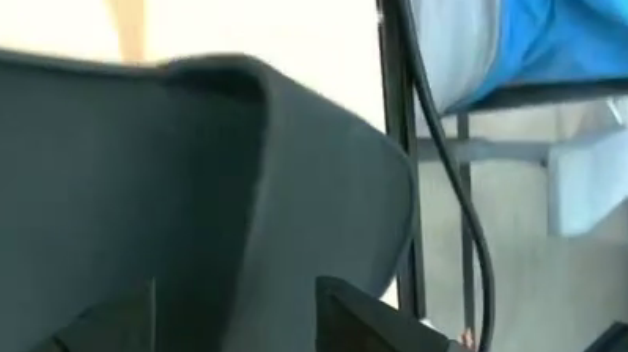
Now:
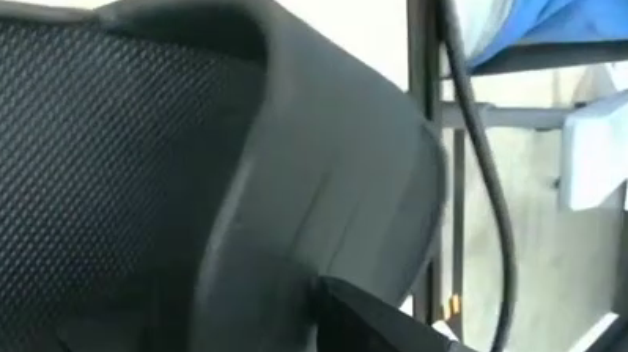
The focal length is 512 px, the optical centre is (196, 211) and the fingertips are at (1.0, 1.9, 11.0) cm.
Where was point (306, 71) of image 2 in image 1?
[297, 117]
